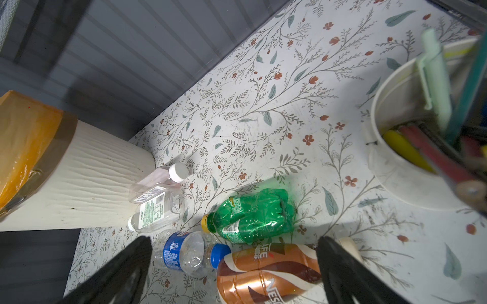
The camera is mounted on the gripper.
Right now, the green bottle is 6 in from the gripper tips.
